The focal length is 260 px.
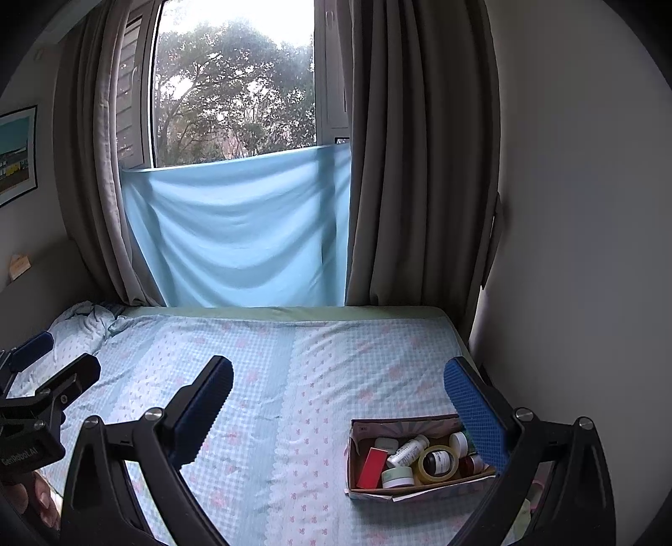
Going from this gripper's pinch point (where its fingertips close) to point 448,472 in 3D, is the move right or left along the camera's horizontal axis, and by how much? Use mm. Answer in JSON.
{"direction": "right", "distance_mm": 246}

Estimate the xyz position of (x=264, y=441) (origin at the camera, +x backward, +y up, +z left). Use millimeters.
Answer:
(-556, -392, 181)

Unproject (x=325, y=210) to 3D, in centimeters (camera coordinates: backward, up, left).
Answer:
(-108.5, 33.4, 4.3)

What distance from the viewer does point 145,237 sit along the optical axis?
1.110 metres

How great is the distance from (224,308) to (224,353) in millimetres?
282

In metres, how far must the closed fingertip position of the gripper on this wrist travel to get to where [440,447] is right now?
0.534

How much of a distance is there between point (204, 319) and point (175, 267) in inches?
18.89

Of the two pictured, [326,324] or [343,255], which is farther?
[343,255]

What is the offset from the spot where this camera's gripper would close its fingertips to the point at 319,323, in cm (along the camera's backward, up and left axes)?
(-80.9, -9.6, 6.0)

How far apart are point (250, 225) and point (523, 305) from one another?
114.4 centimetres

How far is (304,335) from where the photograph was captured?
0.896 m

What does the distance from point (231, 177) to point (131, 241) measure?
648 mm

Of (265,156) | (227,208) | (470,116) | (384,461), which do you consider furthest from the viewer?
(227,208)

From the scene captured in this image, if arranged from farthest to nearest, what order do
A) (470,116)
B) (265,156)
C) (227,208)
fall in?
(227,208), (265,156), (470,116)

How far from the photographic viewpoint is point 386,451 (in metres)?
0.485

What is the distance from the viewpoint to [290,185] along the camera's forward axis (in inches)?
40.54

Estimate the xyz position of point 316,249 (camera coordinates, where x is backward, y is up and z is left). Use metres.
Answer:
(-1.175, 0.174, 0.088)

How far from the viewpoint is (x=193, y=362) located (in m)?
0.776

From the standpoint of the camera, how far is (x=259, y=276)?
1.236m

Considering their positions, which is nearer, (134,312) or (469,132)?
(469,132)

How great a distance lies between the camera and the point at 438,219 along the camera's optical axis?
0.883 metres

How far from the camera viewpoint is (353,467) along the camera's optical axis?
0.442 metres

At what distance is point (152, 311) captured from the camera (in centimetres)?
102.8

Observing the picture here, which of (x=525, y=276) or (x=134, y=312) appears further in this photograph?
(x=134, y=312)

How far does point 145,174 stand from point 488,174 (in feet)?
5.058

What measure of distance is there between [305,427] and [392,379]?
28.5 cm

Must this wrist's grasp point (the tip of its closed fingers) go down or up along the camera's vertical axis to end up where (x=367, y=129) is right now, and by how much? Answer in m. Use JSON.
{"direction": "up", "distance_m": 0.560}
